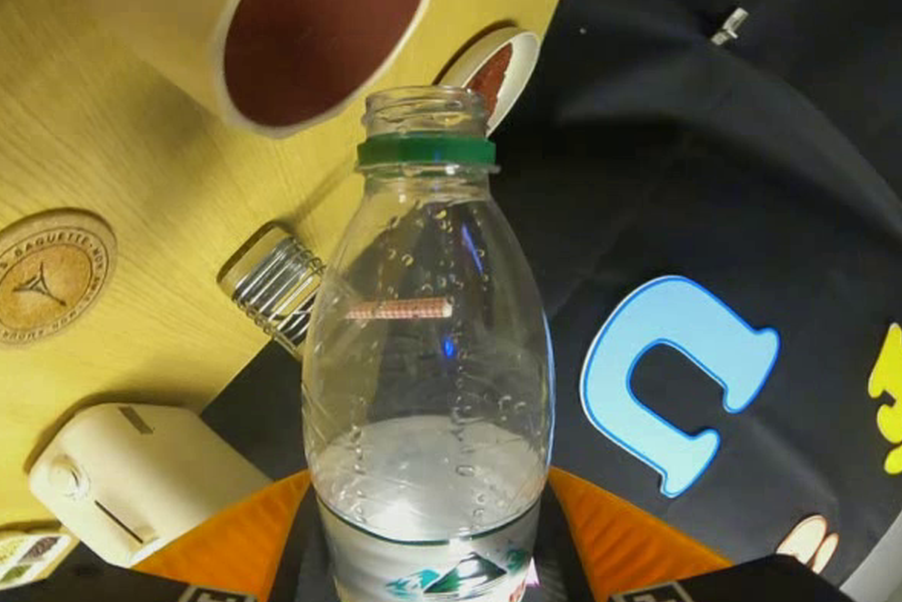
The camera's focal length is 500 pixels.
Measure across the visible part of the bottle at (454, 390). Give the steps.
Actual size ≈ 5.5 cm
Edge pixels: (304, 395), (552, 387)
Size in pixels = √((552 - 304)² + (395 - 387)²) = 248 px
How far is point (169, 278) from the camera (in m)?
0.316
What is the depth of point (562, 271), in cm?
69.7
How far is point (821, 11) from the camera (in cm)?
62.1
